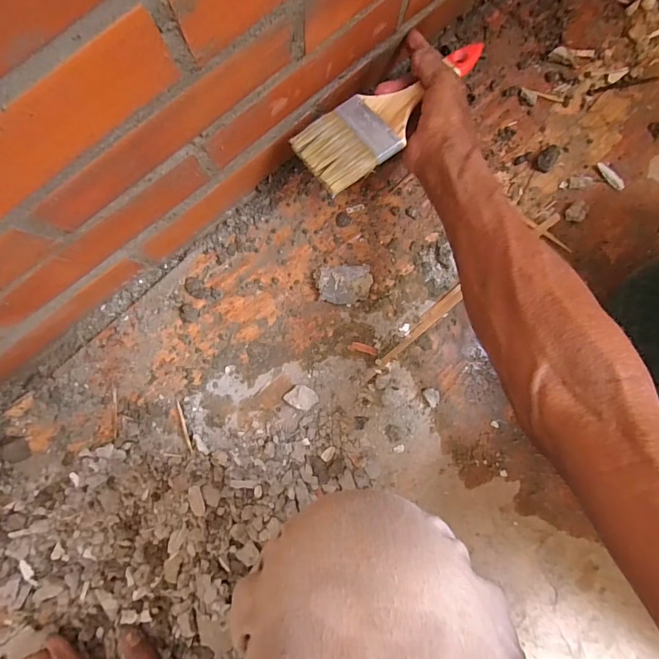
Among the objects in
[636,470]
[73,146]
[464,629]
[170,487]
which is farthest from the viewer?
[170,487]

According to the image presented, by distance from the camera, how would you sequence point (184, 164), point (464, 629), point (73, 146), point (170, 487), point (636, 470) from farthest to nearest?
1. point (170, 487)
2. point (184, 164)
3. point (73, 146)
4. point (636, 470)
5. point (464, 629)

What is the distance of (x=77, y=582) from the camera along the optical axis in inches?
17.61

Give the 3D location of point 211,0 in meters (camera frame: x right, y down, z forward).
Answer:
(-0.067, -0.187, 0.223)

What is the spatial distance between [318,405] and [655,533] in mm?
327

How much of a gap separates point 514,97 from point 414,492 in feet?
1.583

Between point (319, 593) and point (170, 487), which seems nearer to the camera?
point (319, 593)

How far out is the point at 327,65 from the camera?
372 mm

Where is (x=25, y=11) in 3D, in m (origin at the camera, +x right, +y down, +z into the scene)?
(-0.131, -0.137, 0.169)

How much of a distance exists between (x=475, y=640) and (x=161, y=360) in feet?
1.332

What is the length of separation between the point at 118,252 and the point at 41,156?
0.169 m

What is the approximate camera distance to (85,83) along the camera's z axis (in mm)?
215

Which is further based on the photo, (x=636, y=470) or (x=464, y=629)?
(x=636, y=470)

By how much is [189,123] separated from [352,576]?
318 mm

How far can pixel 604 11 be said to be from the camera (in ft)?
1.560

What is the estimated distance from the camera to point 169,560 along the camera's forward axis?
453mm

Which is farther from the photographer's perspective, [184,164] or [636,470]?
[184,164]

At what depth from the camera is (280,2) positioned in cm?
26.1

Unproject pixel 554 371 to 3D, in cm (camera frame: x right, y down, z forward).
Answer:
(14.5, 2.7, 26.2)

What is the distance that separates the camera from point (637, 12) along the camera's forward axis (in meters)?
0.474

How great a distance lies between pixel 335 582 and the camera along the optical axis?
16.8 centimetres

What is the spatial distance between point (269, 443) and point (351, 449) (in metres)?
0.094

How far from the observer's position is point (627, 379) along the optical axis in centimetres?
23.8
